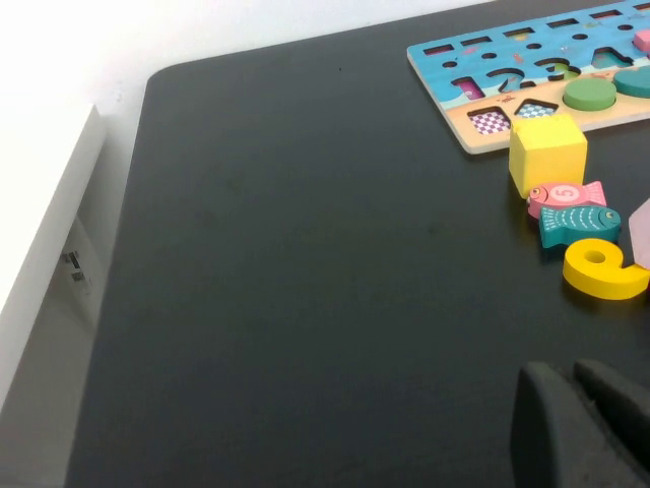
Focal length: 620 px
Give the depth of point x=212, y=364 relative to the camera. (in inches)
12.8in

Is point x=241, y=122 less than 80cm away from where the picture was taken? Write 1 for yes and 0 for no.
1

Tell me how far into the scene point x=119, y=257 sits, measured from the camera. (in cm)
41.1cm

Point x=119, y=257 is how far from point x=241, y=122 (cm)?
18.6cm

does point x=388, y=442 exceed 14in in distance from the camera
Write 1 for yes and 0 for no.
0

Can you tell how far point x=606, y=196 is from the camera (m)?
0.387m

